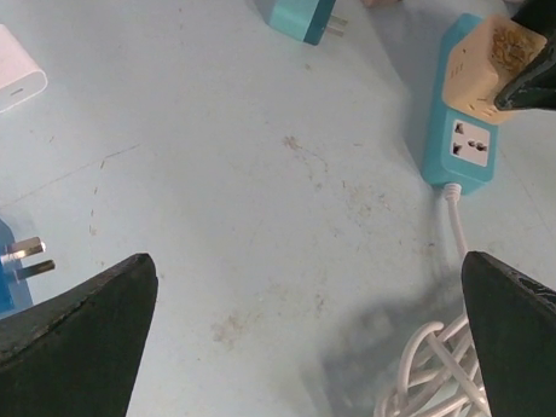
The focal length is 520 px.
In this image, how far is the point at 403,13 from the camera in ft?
1.534

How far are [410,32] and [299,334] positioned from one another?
28.8 centimetres

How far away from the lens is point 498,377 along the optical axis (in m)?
0.116

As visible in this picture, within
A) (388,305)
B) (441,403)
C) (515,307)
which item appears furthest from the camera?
(388,305)

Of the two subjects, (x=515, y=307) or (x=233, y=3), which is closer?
(x=515, y=307)

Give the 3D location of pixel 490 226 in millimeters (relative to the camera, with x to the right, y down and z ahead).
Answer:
(178, 15, 423)

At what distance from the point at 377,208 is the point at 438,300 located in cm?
8.5

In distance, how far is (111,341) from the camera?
11.9cm

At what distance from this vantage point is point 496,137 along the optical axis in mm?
414

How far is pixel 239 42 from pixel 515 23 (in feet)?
0.701

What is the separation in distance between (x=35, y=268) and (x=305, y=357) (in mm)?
180

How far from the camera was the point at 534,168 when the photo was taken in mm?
451

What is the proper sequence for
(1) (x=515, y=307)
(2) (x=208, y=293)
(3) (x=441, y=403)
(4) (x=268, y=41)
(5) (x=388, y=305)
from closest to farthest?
(1) (x=515, y=307) < (3) (x=441, y=403) < (2) (x=208, y=293) < (5) (x=388, y=305) < (4) (x=268, y=41)

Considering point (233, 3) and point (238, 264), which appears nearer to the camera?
point (238, 264)

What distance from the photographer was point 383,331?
37.8 centimetres

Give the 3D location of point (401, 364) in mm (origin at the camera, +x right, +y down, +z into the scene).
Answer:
(84, 105, 346)

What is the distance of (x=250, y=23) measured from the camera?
42.7 cm

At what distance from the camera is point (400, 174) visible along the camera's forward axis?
1.373ft

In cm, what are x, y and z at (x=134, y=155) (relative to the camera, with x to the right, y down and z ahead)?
(-10.0, -3.8, 37.5)

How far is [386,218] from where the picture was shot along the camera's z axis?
404mm

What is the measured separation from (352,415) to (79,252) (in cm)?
21.3

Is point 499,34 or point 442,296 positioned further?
point 442,296

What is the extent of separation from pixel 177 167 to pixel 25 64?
0.117 metres
